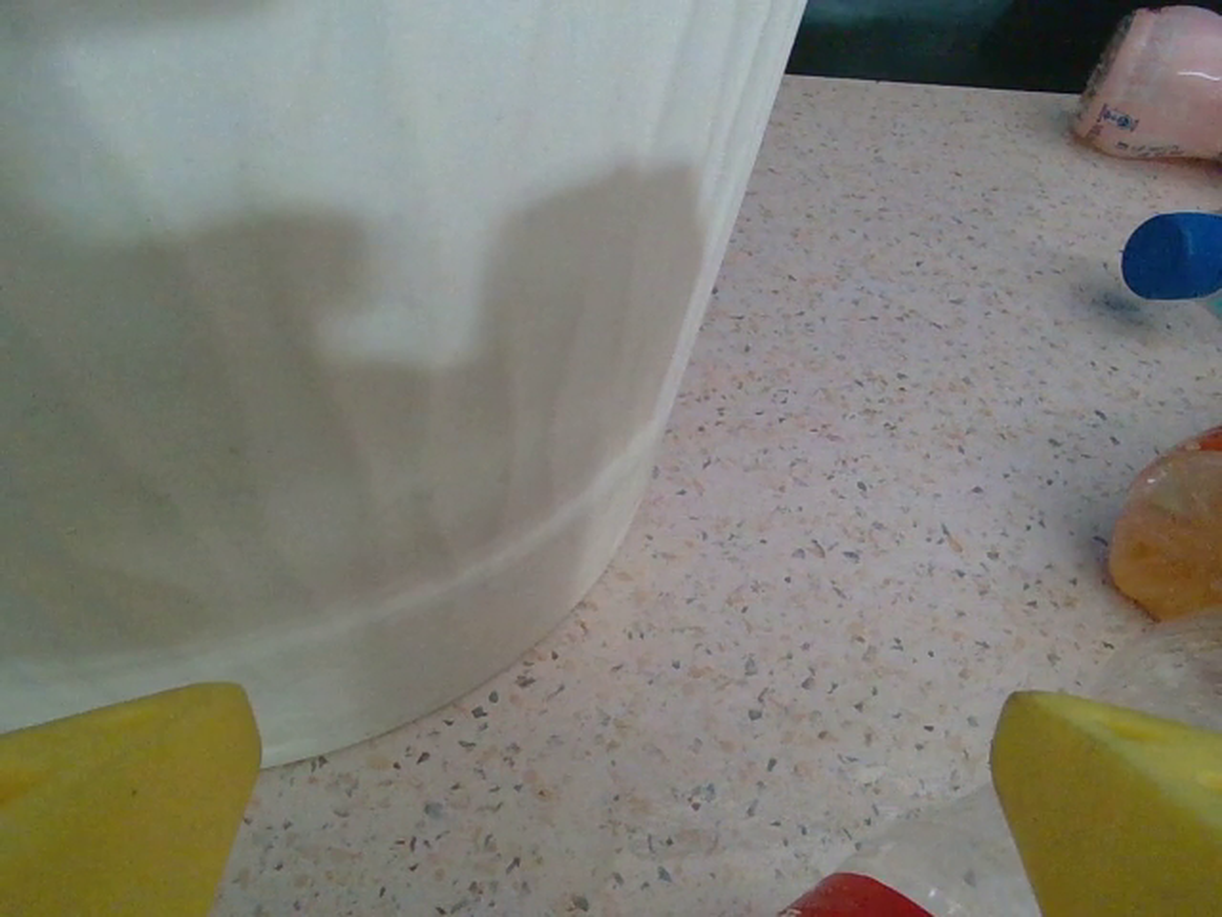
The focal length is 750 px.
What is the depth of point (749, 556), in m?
0.20
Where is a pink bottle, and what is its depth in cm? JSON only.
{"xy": [1156, 86], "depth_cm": 34.9}
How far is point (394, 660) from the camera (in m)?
0.14
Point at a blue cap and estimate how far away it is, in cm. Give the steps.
Pixel: (1169, 255)
Opposite edges: (1171, 214), (1171, 298)
Size in the image = 298 − 214 = 84 px
True size ≈ 2.9 cm
Distance = focal length × true size / size in the image = 750 × 2.9 / 84 = 25.9 cm
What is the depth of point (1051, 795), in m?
0.08
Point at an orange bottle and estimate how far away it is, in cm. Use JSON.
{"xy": [1169, 535], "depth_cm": 18.3}
